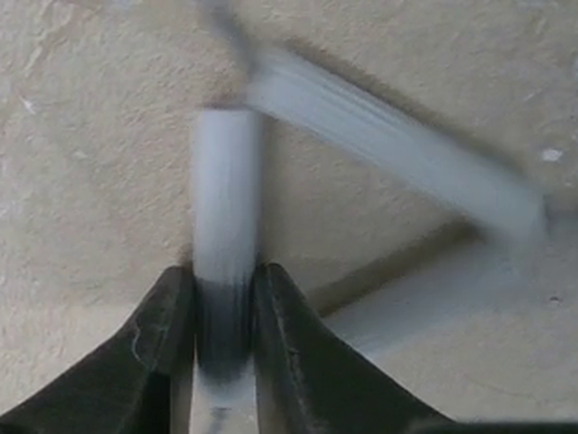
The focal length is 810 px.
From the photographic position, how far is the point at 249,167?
14.0 centimetres

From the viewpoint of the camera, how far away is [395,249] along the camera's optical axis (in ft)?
0.500

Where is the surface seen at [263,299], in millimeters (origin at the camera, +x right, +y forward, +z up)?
(-4, 124, -13)

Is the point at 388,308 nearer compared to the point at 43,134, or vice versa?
the point at 43,134

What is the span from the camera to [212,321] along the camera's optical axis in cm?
15.0

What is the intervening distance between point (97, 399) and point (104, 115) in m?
0.064

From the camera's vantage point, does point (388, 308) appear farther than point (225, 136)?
Yes

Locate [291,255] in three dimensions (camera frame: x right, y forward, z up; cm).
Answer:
(0.0, 15.1, -0.7)

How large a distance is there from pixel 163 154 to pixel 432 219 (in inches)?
1.99

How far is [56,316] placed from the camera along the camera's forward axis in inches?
6.01

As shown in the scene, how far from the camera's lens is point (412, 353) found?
163 mm

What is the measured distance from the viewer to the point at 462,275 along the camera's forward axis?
0.156 meters

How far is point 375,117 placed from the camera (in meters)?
0.140

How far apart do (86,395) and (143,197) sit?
0.205 feet

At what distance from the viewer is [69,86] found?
0.435ft

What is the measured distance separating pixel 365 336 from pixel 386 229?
2.3cm

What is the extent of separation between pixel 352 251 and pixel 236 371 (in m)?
0.032

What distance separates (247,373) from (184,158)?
45 millimetres

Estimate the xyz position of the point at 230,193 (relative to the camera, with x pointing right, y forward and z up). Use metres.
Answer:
(-0.011, 0.141, 0.004)

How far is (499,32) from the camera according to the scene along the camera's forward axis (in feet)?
0.444
